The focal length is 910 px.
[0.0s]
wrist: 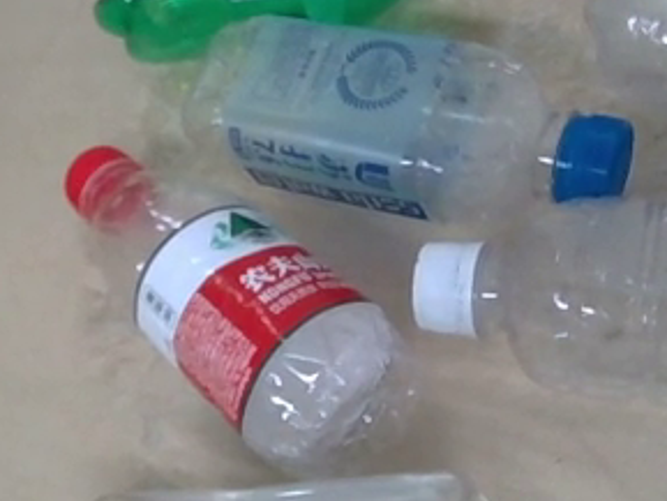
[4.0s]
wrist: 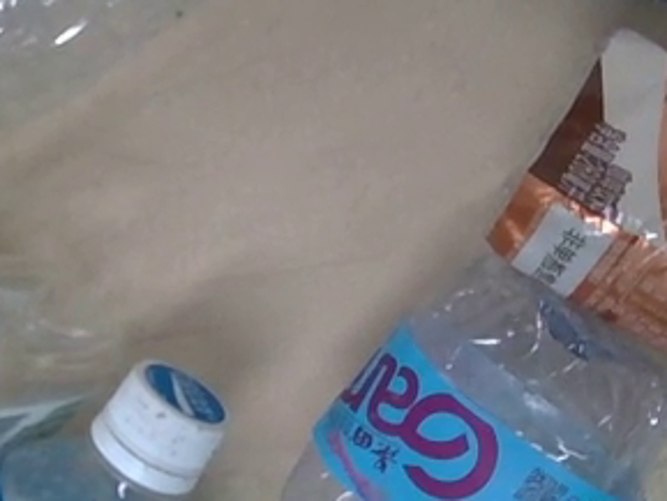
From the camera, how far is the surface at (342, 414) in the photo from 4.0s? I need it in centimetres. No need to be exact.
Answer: 22
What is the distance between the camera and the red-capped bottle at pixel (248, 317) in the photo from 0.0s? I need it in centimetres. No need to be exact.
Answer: 28
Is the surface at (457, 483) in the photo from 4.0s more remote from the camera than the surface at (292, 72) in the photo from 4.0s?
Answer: nope
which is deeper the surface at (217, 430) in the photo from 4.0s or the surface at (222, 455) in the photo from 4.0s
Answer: surface at (222, 455) in the photo from 4.0s
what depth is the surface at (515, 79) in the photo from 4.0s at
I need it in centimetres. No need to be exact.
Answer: 24
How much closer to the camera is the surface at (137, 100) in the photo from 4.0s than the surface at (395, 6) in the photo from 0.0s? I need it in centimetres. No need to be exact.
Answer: 12
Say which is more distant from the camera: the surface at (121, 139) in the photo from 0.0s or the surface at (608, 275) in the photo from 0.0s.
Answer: surface at (121, 139) in the photo from 0.0s
